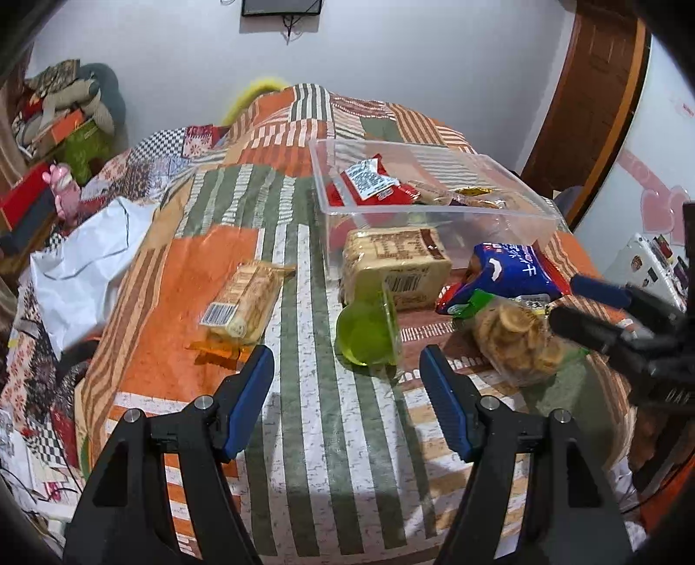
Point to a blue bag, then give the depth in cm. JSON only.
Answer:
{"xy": [512, 271], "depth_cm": 17.2}

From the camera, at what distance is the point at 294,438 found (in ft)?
0.432

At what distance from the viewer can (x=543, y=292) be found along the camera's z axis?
0.156 m

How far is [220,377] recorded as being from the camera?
0.155 m

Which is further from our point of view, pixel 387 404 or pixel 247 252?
pixel 247 252

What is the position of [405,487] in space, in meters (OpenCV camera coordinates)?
(0.031, 0.114, 0.112)

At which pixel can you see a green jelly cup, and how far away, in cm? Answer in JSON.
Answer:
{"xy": [369, 332], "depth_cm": 15.8}

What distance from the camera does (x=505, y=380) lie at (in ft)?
0.507

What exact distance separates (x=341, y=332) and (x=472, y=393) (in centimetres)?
10.0

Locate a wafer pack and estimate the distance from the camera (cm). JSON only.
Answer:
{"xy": [245, 300], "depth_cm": 17.7}

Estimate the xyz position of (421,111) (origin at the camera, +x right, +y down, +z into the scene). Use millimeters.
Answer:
(477, -1106, 1440)

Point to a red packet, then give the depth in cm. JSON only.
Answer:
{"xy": [369, 184], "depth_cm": 23.0}

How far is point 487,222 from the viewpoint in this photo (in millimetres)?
205

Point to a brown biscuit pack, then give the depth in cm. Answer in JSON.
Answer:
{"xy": [393, 256], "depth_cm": 17.6}

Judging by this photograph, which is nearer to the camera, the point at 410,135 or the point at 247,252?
the point at 247,252

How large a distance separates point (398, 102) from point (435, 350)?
5.660 feet

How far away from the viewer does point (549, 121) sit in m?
1.400

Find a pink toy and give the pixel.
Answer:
(61, 191)

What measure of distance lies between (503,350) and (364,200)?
162 millimetres

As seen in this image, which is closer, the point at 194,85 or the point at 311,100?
the point at 311,100

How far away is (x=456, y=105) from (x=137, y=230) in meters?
1.891

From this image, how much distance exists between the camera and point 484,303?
145 mm

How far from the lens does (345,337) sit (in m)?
0.163
